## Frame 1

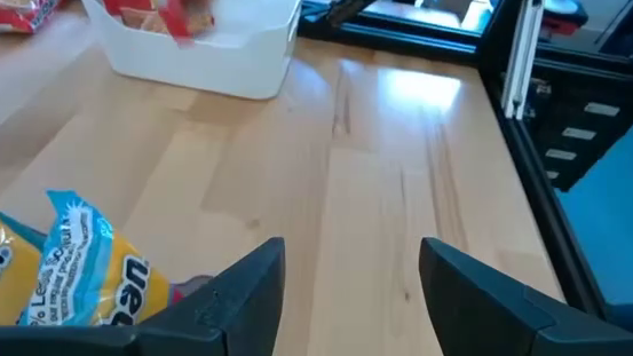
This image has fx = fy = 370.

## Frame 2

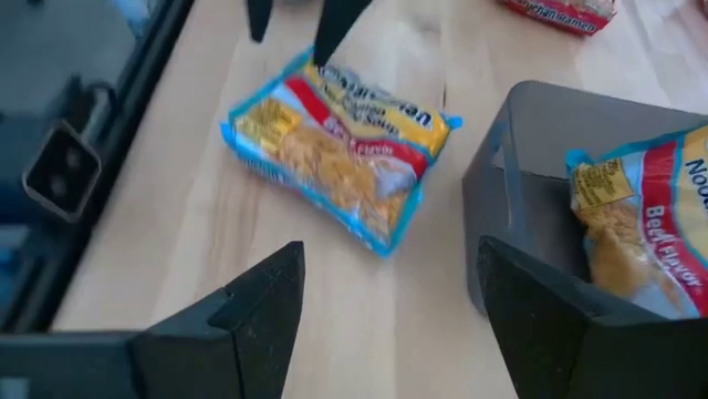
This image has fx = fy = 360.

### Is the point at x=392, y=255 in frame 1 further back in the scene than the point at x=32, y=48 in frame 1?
No.

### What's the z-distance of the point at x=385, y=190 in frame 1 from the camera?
~32.5 centimetres.

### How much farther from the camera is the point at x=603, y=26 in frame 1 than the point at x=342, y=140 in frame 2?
233.8 centimetres.

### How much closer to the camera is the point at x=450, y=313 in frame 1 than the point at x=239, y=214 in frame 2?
14.7 centimetres.

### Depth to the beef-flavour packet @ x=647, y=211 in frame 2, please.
~20.9 centimetres.

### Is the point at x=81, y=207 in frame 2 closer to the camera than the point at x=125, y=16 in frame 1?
Yes.

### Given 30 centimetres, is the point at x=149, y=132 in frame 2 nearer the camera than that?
Yes.

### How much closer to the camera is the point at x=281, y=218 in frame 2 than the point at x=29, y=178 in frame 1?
4.6 centimetres.

